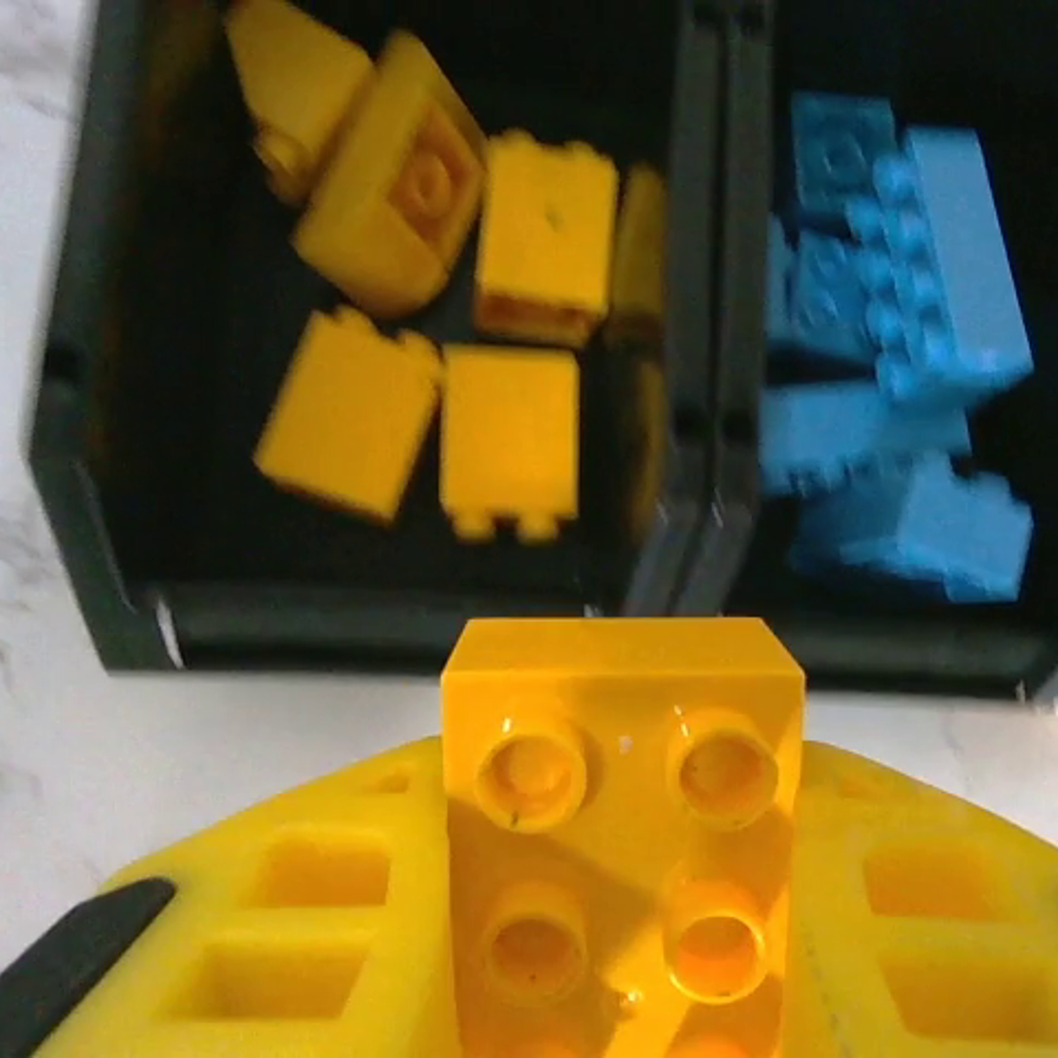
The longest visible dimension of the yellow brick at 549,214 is 4.9cm.
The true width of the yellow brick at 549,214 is 3.2cm.
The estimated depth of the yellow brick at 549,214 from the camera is 21.4cm.
